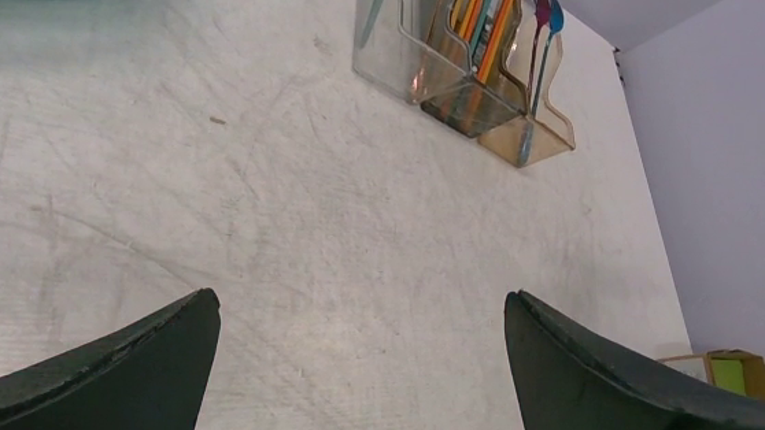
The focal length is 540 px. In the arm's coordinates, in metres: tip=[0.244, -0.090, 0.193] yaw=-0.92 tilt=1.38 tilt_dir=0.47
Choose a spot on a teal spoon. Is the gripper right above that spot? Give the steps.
Teal spoon: at (366, 33)
Going straight down, the gripper lands at: (140, 380)
Error right in the picture ≈ 0.126 m
Error up in the picture ≈ 0.305 m
Picture right, in the arm's axes = (cos(yaw), sin(yaw)) = (cos(-0.92), sin(-0.92)) = (0.606, -0.796)
Picture up, in the arm's axes = (-sin(yaw), cos(yaw)) = (0.796, 0.606)
Move = error right × picture right + error up × picture up = 0.126 × (0.606, -0.796) + 0.305 × (0.796, 0.606) = (0.319, 0.085) m
Target = tip + move = (0.244, -0.090) + (0.319, 0.085) = (0.563, -0.005) m
Length of the move = √(0.319² + 0.085²) = 0.330 m
Lined up (within 0.02 m)? 0.330 ≥ 0.02, so no
